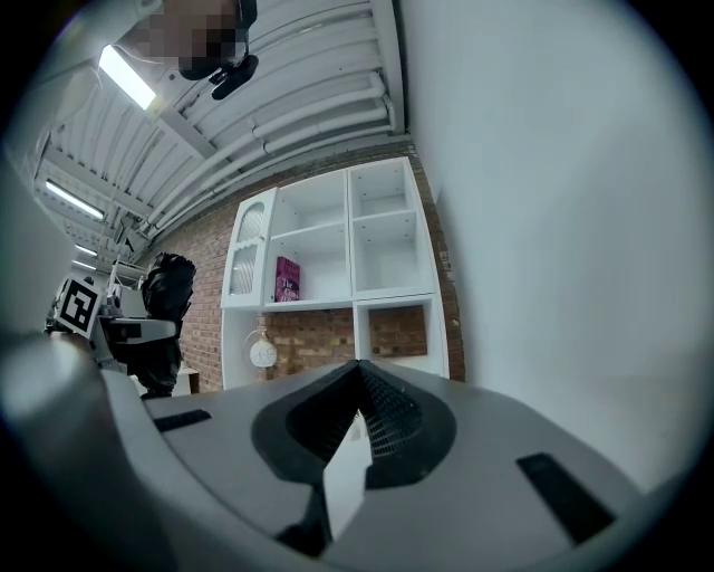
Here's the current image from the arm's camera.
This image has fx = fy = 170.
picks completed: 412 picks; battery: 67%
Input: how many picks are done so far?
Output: 412 picks
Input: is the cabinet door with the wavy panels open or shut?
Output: The door is swung open to the left.
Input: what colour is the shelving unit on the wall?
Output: White
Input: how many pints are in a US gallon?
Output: There are 8 US pints in a US gallon.
Input: Is the pink book at pixel (287, 279) less than 2000 mm from the camera? Yes or no?
Output: Yes.
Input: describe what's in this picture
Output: A fisheye view from a gripper facing a mostly empty storage unit against a brick wall, with a book on one shelf, pipes and strip lights overhead, and robot equipment on the left.
Input: Between the point at (425, 242) and the point at (273, 168), how much farther out is the latter? Give it in millimetres.
Output: 777 mm.
Input: How far apart, point to point, are the point at (398, 177) and the pink book at pixel (287, 279)? Give it in millimetres.
Output: 798 mm.
